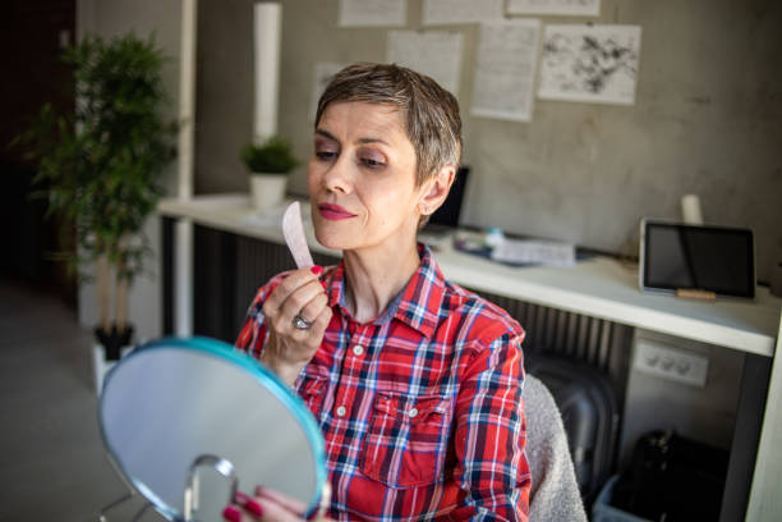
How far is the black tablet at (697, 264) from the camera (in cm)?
169.1
